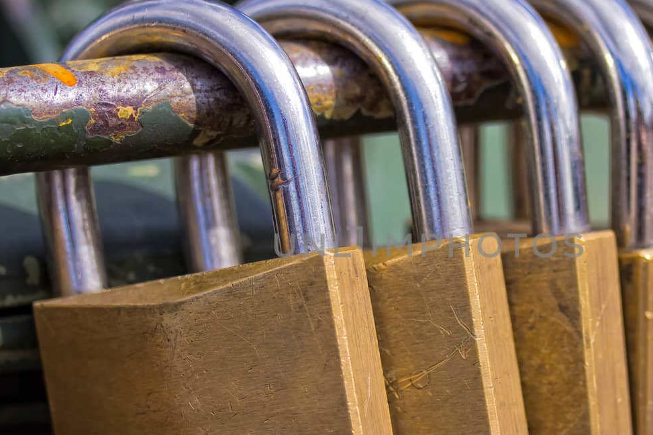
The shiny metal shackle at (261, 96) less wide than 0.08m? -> Yes.
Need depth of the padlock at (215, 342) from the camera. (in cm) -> Its depth is about 24.5cm.
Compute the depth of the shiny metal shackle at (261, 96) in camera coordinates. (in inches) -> Its depth is about 9.7in.
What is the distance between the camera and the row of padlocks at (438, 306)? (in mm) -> The camera is 245mm from the row of padlocks at (438, 306).
